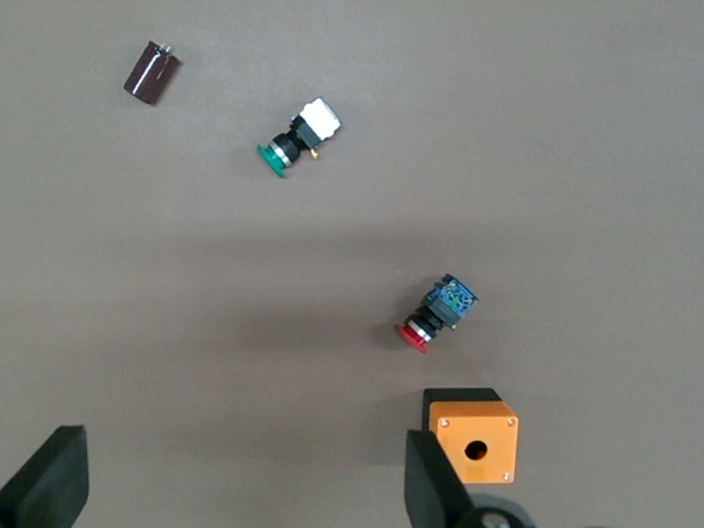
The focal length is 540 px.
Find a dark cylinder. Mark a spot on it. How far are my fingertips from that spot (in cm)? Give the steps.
Where the fingertips would meet: pixel (251, 441), depth ≈ 16.4 cm
Dark cylinder: pixel (150, 72), depth ≈ 50.0 cm
Forward = object depth - fingertip depth = 50.0 - 16.4 = 33.6 cm
Right of the fingertips ≈ -11.5 cm
Down from the fingertips ≈ -21.8 cm
Total distance = √(forward² + right² + down²) = √(33.6² + (-11.5)² + (-21.8)²) = 41.7 cm
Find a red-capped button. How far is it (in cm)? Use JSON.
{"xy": [435, 312], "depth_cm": 53.5}
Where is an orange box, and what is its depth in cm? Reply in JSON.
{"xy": [474, 436], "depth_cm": 51.7}
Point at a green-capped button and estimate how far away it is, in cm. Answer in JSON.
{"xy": [298, 139], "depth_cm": 50.9}
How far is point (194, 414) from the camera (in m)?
0.587
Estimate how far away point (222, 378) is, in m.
0.579
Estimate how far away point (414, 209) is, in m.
0.542
